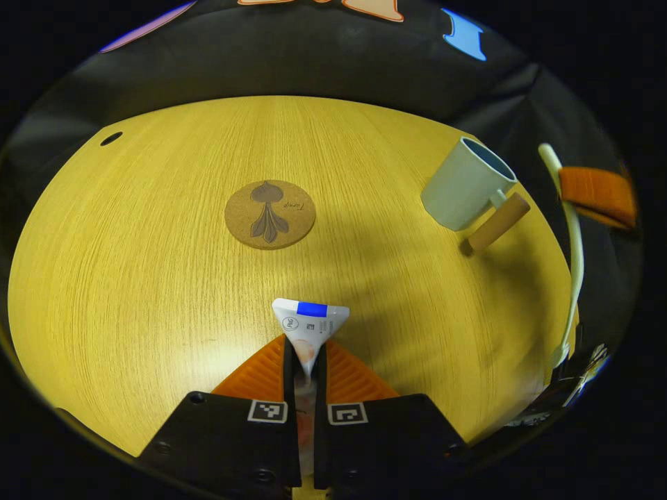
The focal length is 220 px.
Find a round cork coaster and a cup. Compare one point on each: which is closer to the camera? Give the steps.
Round cork coaster: at (270, 207), depth ≈ 20.0 cm
Cup: at (471, 182), depth ≈ 16.0 cm
Compare the depths: 16.0 < 20.0
Answer: cup
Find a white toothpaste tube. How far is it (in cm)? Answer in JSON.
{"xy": [310, 321], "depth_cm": 12.1}
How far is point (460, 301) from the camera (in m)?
0.174
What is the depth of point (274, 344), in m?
0.126
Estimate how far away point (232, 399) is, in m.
0.065
